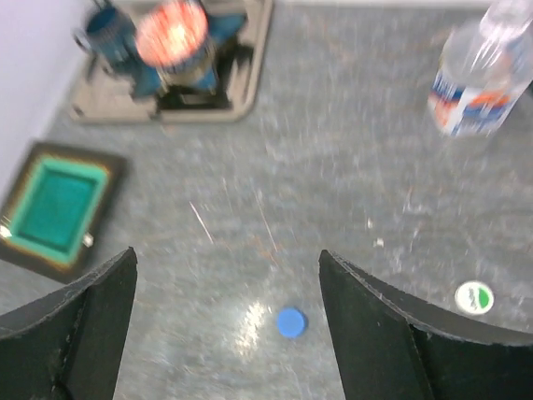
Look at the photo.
If a cloth were dragged sideways across the view toward the right, which would be the final one it met, the blue cap at 291,319 or the bottle at 486,62? Return JSON.
=> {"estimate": "the bottle"}
From the camera's view, which way should the blue cap at 291,319 not be slid if it is meant to get closer to the bottle at 486,62 sideways: left or right? Return JSON.
=> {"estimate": "left"}
